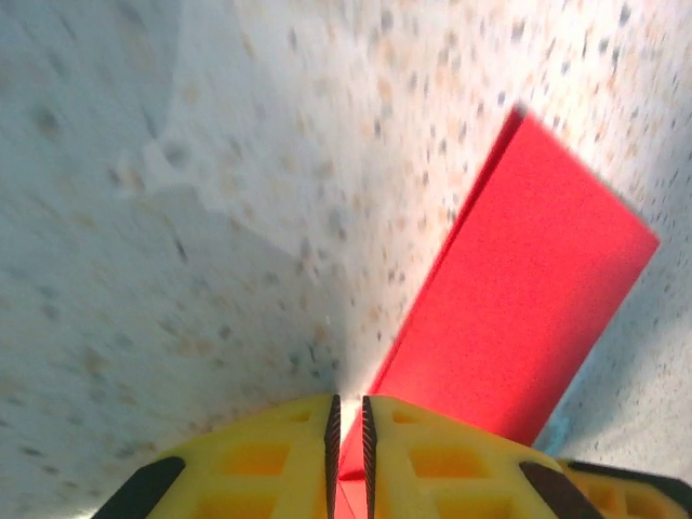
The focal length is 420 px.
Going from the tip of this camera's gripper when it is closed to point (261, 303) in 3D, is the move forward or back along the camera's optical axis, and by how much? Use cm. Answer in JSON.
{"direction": "back", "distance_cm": 1.7}

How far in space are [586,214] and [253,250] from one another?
0.338 feet

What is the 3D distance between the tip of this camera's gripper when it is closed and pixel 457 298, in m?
0.039

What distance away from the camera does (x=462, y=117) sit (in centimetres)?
8.6

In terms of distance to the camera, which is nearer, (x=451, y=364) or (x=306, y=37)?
(x=306, y=37)

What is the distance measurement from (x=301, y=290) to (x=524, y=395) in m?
0.104

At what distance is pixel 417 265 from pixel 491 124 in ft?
0.113

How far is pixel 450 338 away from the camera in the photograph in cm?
11.1

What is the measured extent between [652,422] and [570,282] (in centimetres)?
18.1

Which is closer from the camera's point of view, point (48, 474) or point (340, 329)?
point (48, 474)

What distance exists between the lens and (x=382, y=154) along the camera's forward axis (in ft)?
0.259

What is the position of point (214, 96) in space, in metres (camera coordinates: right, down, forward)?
(-0.019, -0.023, 0.060)

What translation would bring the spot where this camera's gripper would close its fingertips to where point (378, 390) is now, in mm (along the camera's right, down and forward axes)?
(7, -2, 10)

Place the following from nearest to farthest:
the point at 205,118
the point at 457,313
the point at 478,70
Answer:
the point at 205,118 → the point at 478,70 → the point at 457,313

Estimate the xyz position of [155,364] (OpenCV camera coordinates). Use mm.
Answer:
(-32, 18, 70)

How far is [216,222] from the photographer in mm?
67

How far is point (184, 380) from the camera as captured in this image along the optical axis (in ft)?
0.242

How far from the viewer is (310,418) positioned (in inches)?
2.99

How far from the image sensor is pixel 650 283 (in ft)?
0.559

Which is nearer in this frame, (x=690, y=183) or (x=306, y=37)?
(x=306, y=37)

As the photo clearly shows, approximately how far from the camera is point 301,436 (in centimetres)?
7.0

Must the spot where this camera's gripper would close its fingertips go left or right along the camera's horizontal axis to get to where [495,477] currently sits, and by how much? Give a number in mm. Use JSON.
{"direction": "right", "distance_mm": 20}

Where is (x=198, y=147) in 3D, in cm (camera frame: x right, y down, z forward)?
(-2.2, -1.6, 6.1)

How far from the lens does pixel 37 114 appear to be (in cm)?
5.0

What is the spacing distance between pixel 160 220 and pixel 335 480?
7.2 centimetres

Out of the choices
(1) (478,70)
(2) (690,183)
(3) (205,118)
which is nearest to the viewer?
(3) (205,118)

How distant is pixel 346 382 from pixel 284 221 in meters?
0.043
